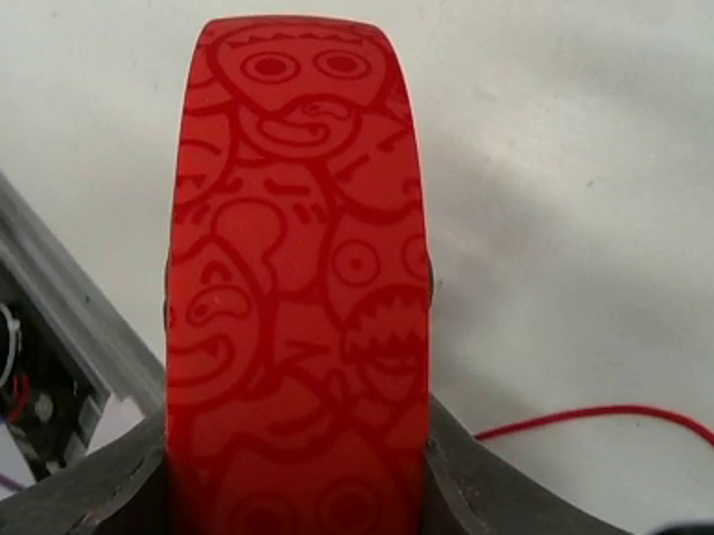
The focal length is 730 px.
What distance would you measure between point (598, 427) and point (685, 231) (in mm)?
73

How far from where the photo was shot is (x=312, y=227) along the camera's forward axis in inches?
4.12

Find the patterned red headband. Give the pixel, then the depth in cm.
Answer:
(294, 299), 10.0 cm

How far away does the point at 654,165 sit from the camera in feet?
0.834

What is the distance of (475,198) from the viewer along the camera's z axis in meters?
0.298

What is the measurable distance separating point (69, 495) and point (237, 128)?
0.058m

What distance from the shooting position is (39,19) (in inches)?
22.76

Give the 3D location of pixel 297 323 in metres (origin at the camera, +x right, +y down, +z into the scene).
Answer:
(-0.008, 0.008, 0.100)

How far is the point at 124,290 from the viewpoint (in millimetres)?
457

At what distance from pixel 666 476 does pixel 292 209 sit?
7.43 inches

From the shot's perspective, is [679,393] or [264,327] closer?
[264,327]

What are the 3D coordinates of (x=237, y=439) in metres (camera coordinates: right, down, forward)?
(-0.016, 0.023, 0.095)

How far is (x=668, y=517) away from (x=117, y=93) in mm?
417

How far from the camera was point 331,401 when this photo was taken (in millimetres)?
98

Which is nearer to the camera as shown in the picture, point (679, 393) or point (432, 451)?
point (432, 451)

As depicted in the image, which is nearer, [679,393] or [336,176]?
[336,176]

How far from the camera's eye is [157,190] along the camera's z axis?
0.445 meters

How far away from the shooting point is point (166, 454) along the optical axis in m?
0.096
